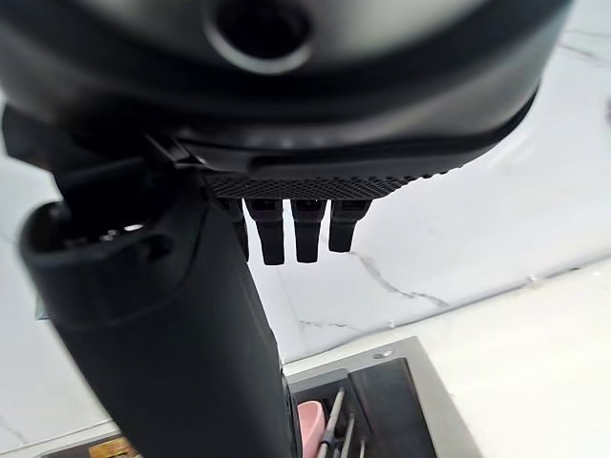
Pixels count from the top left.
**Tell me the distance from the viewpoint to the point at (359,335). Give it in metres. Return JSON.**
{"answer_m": 0.493}

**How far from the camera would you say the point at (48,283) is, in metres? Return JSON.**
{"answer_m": 0.049}

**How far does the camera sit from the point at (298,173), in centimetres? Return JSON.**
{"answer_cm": 6.7}

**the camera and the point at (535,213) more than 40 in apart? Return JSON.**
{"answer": false}

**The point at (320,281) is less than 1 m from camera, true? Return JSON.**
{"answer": true}

